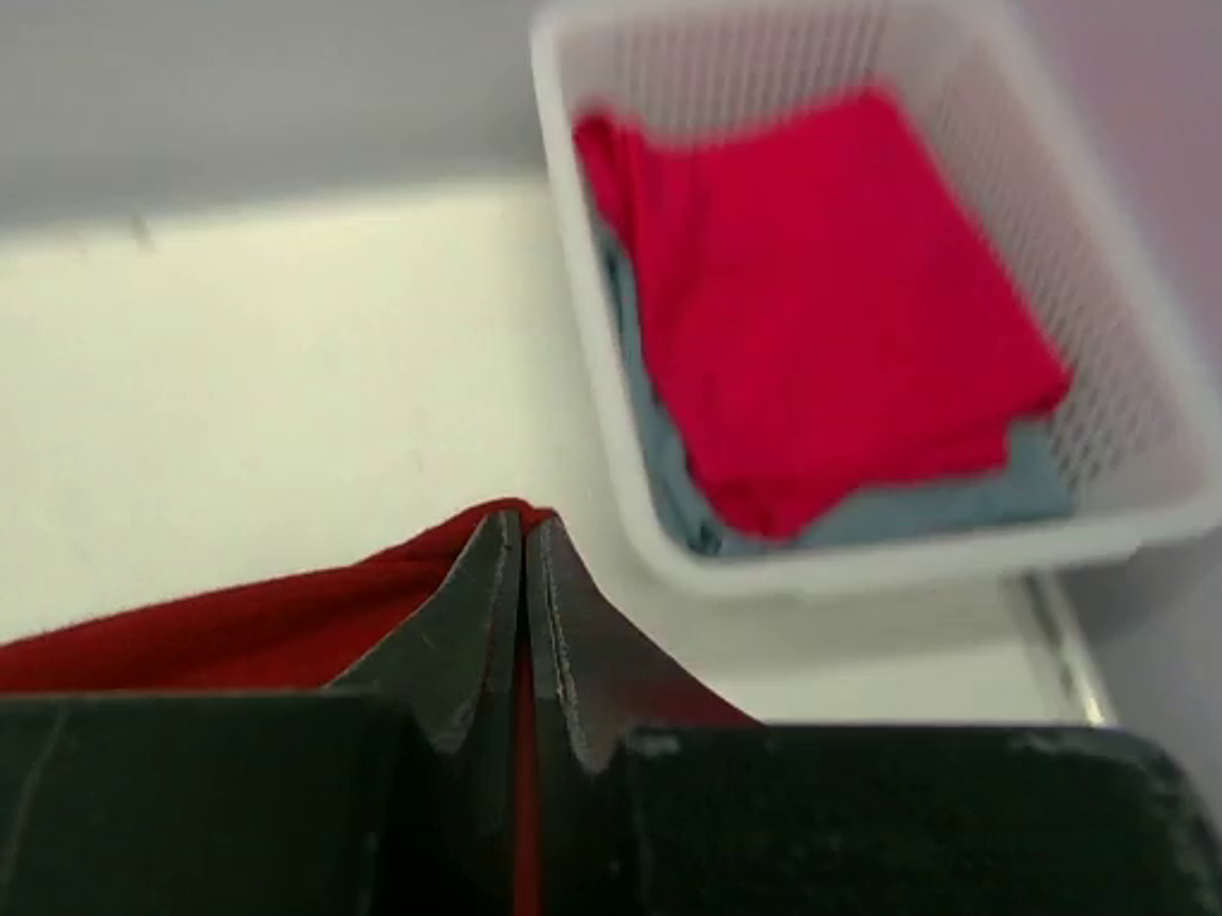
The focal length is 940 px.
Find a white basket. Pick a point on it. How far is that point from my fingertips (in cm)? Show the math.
Where the fingertips would meet: at (524, 539), depth ≈ 14.9 cm
White basket: at (752, 58), depth ≈ 56.3 cm
Forward = object depth - fingertip depth = 56.3 - 14.9 = 41.4 cm
Right of the fingertips ≈ 13.3 cm
Down from the fingertips ≈ -23.9 cm
Straight-line distance = √(forward² + right² + down²) = √(41.4² + 13.3² + (-23.9)²) = 49.6 cm
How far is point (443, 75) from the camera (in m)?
0.549
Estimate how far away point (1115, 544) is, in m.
0.407
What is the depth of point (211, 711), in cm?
3.4
